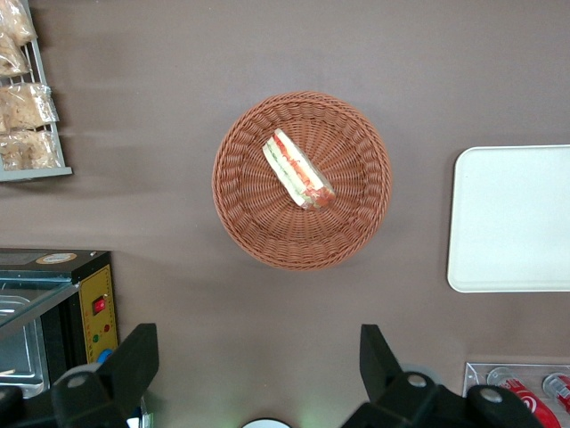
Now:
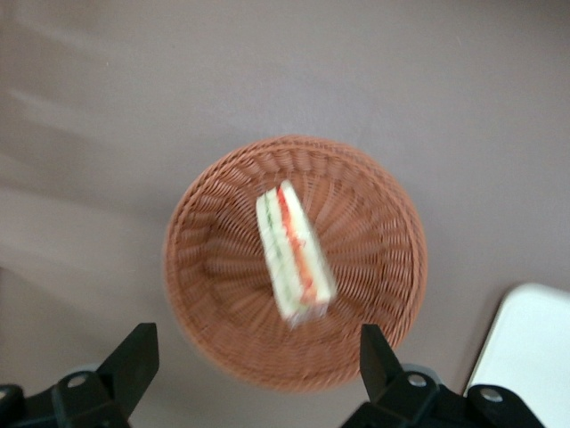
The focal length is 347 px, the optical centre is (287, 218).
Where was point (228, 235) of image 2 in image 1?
[252, 179]
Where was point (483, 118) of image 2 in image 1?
[399, 41]
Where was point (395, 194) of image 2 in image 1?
[350, 112]
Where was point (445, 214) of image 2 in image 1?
[395, 117]
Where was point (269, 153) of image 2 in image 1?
[260, 114]
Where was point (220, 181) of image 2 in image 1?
[235, 143]
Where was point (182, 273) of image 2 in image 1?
[229, 212]
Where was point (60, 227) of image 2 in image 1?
[141, 212]
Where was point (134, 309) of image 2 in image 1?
[206, 252]
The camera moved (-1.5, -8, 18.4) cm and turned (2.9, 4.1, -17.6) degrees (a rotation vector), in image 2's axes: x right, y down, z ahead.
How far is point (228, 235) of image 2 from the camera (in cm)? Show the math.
Match in image 1: (252, 179)
Lens distortion: small
Without the rotation = (252, 179) rotated by (-2.9, -4.1, 17.6) degrees = (238, 184)
Disparity in y = 184 - 235 = -51 px
Pixels from centre = 184 - 218 = -34 px
Depth = (focal length · move down - pixels from centre · move ahead) / disparity = (347 · (-8) - (-34) · 18.4) / (-51) = (-2776 - (-625.6)) / (-51) = -2150.4 / (-51) = 42.2 cm
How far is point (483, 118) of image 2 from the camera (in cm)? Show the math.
Match in image 1: (399, 41)
Lens distortion: small
Without the rotation = (399, 41) rotated by (-2.9, -4.1, 17.6) degrees = (414, 102)
Disparity in x = 414 - 483 = -69 px
Pixels from centre = 414 - 287 = 127 px
Depth = (focal length · move right - pixels from centre · move ahead) / disparity = (347 · (-1.5) - 127 · 18.4) / (-69) = (-520.5 - 2336.8) / (-69) = -2857.3 / (-69) = 41.4 cm
